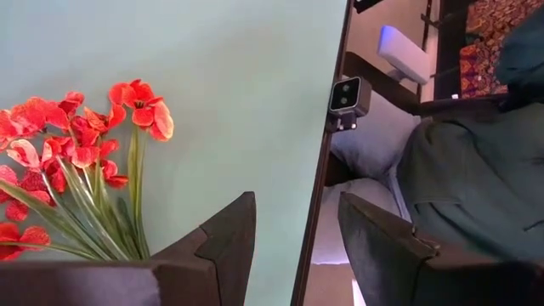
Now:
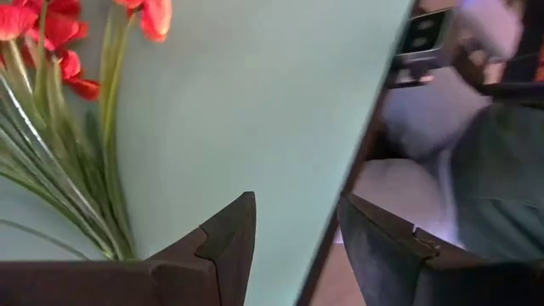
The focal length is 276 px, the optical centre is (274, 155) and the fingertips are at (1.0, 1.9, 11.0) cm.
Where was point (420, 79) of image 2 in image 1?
[351, 125]
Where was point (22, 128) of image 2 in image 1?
[88, 218]
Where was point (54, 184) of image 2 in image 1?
[109, 254]
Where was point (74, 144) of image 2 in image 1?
[116, 222]
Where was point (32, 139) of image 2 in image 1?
[93, 225]
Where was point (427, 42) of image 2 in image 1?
[349, 100]
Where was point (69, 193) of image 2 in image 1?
[117, 258]
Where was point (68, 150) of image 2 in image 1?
[113, 227]
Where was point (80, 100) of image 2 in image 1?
[113, 190]
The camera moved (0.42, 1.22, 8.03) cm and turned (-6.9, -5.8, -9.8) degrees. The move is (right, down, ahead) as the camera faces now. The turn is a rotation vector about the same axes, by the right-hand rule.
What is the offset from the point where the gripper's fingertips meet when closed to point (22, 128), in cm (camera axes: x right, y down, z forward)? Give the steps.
Same point in image 1: (88, 218)
Lens distortion: small
With the camera's turn undone = (88, 218) rotated by (6.9, 5.8, 9.8) degrees = (124, 154)
Shift in x = 124 - 22 = 102 px
Pixels from centre = 124 - 274 = -150 px
Depth = (focal length * move right - pixels from centre * move ahead) / shift = (276 * 0.42 - (-150) * 8.03) / 102 = (115.92 - (-1204.5)) / 102 = 1320.42 / 102 = 12.9 cm
Right of the camera = (x - centre x) * depth / focal length = (22 - 274) * 12.9 / 276 = -11.8 cm
Down from the camera = (y - centre y) * depth / focal length = (128 - 155) * 12.9 / 276 = -1.3 cm
From the fingertips = (right, down, depth) - fingertips = (-11.8, -1.3, 12.9) - (1.0, 1.9, 11.0) = (-12.8, -3.2, 1.9) cm
Would the fingertips close on that exact spot? no
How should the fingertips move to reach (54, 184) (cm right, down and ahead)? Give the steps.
Same point in image 1: (109, 254)
Lens distortion: small
With the camera's turn undone = (109, 254) rotated by (6.9, 5.8, 9.8) degrees = (138, 189)
Shift in x = 138 - 54 = 84 px
Pixels from centre = 138 - 274 = -136 px
Depth = (focal length * move right - pixels from centre * move ahead) / shift = (276 * 0.42 - (-136) * 8.03) / 84 = (115.92 - (-1092.08)) / 84 = 1208 / 84 = 14.4 cm
Right of the camera = (x - centre x) * depth / focal length = (54 - 274) * 14.4 / 276 = -11.5 cm
Down from the camera = (y - centre y) * depth / focal length = (184 - 155) * 14.4 / 276 = 1.5 cm
From the fingertips = (right, down, depth) - fingertips = (-11.5, 1.5, 14.4) - (1.0, 1.9, 11.0) = (-12.5, -0.4, 3.4) cm
Would the fingertips close on that exact spot? no
